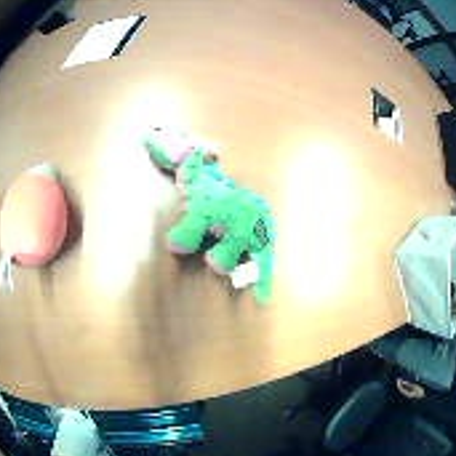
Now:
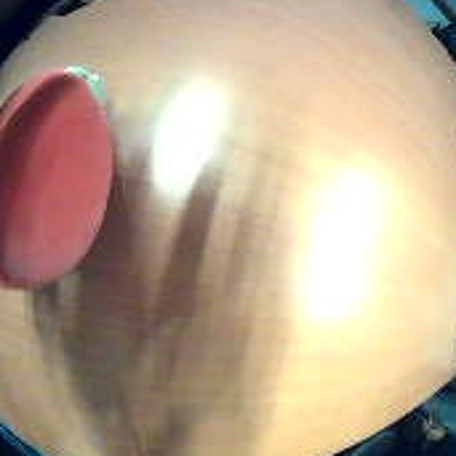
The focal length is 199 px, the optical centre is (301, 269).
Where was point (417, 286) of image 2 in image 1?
[295, 228]
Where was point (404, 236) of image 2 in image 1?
[262, 188]
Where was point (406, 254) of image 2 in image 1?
[270, 203]
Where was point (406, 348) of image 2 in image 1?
[303, 283]
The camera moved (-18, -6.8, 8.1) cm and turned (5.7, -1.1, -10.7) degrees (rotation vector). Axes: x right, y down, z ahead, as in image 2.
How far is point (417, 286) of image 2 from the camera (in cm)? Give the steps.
Match in image 1: (295, 228)
Lens distortion: too large to triangulate
Depth ≈ 29.3 cm
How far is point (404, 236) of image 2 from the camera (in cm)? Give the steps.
Match in image 1: (262, 188)
Lens distortion: too large to triangulate
Depth ≈ 25.6 cm
